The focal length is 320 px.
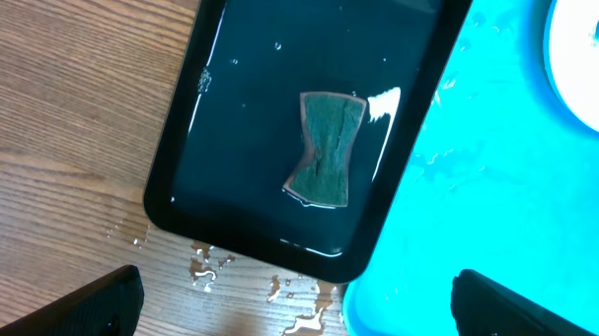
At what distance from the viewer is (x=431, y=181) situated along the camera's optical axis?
290mm

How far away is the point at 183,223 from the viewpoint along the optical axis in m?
0.279

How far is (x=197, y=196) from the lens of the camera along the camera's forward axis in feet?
0.935

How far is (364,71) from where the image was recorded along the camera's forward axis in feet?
0.899

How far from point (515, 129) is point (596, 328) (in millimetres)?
221

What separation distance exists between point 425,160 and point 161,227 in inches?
9.12

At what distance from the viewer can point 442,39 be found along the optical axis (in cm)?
26.0

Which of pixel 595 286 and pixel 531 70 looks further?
pixel 595 286

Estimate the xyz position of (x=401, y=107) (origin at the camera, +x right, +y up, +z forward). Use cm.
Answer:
(8.8, 5.2, 27.8)

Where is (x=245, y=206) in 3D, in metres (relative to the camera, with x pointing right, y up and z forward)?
(-0.049, -0.035, 0.288)

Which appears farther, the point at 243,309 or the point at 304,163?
the point at 243,309

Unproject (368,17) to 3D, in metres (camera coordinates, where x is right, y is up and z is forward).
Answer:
(0.058, 0.126, 0.268)

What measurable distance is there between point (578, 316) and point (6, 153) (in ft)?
1.826

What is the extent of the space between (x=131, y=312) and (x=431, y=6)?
0.296 meters

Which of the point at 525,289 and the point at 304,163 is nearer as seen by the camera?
the point at 304,163

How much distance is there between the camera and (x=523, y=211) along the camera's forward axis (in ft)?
0.967

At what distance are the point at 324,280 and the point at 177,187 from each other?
0.150 meters

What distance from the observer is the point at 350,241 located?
29.3cm

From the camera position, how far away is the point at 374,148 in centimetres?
28.3

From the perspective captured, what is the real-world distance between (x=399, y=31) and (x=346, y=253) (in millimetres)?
199

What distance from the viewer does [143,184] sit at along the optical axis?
286 millimetres
